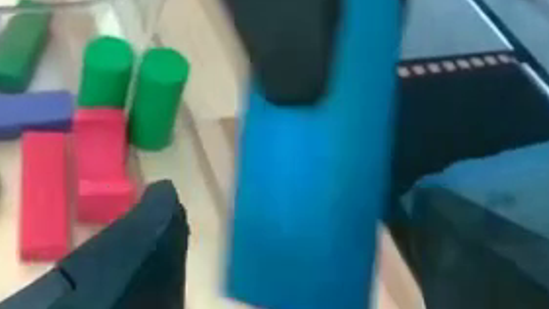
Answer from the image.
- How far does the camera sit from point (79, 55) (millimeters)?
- About 384 mm.
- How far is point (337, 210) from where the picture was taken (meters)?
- About 0.114 m.
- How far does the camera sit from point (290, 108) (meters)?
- About 0.114 m.
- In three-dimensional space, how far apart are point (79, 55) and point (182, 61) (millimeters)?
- About 71 mm.
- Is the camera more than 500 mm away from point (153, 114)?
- No.
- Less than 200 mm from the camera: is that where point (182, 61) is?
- No.
